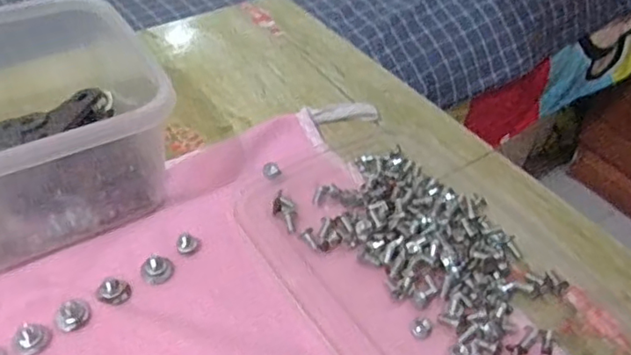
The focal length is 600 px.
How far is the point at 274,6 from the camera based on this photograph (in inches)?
23.52

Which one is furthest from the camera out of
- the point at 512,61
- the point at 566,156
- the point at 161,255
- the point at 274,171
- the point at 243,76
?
the point at 566,156

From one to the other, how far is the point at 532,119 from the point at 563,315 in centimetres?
82.2

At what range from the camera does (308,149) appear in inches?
17.03

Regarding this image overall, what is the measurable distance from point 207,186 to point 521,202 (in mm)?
212

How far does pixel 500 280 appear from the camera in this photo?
34.5cm

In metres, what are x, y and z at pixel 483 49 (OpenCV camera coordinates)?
(0.233, -0.177, 0.831)

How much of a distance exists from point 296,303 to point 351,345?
0.127 ft

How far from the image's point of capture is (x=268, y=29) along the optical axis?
56.9cm

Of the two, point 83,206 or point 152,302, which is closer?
point 152,302

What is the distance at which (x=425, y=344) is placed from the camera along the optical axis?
1.056 feet

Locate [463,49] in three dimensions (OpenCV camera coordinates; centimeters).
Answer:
(20.1, -17.4, 81.4)

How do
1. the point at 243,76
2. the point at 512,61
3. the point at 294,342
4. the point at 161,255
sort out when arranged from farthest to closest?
the point at 512,61
the point at 243,76
the point at 161,255
the point at 294,342

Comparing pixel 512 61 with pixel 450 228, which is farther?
pixel 512 61

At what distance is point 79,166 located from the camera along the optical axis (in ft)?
1.266

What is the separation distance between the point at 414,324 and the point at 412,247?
50 mm

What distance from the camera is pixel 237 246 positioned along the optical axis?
36.5cm

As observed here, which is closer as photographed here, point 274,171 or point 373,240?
point 373,240

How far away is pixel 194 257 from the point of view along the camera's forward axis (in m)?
0.359

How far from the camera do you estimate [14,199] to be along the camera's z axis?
1.228 feet

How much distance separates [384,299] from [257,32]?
31.8 centimetres

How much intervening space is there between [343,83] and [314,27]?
10.2 centimetres

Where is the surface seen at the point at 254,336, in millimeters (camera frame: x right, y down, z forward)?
(-32, 84, 319)
